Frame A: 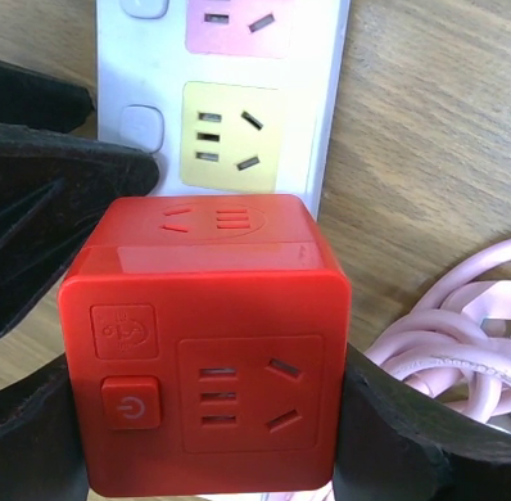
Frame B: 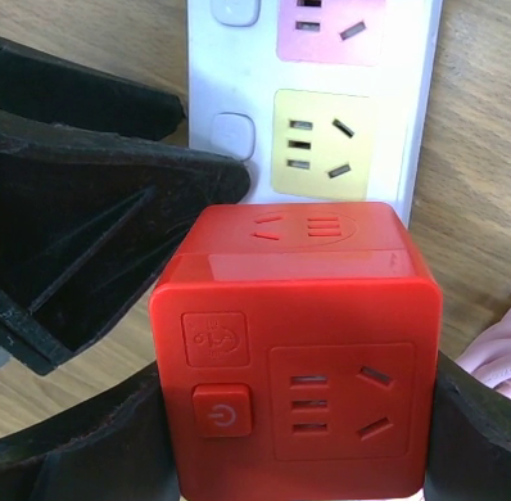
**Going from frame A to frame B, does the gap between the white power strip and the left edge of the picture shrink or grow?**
grow

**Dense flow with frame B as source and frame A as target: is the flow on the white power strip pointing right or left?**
left

